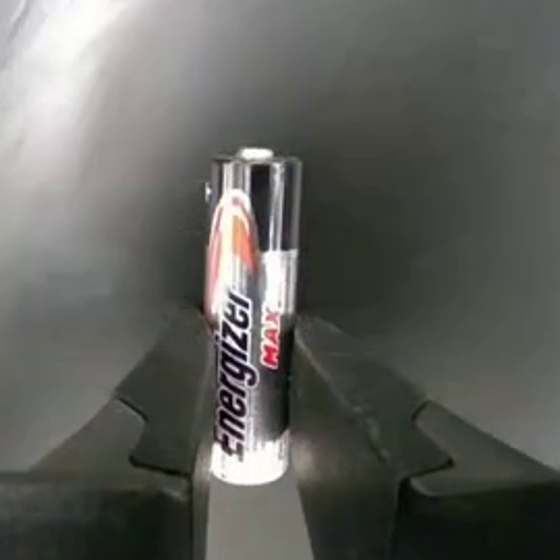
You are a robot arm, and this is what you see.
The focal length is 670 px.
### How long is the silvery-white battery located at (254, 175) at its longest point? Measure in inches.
2.0 inches

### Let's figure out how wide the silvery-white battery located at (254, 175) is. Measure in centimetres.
1.3 centimetres

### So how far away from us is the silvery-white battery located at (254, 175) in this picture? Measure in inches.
3.8 inches

